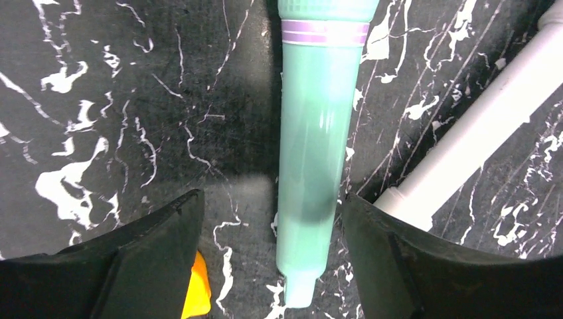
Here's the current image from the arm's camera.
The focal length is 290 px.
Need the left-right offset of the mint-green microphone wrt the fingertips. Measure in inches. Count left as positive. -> -0.8
